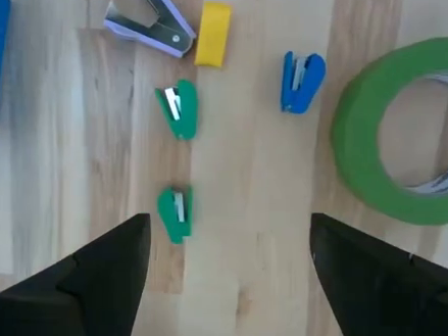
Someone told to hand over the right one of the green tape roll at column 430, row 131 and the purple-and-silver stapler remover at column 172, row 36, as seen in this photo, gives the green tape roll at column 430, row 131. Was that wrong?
No

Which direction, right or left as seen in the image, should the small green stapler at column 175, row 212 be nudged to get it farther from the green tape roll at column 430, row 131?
Left

